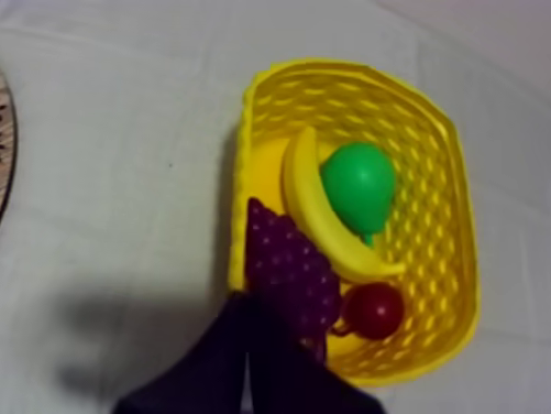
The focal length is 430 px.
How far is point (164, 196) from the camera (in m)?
0.330
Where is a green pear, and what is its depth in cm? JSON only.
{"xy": [359, 185], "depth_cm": 32.8}
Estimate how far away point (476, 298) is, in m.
0.261
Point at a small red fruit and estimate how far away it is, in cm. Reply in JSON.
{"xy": [374, 311], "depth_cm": 30.2}
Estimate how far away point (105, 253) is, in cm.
30.3
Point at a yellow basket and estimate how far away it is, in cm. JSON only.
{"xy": [432, 126], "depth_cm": 32.0}
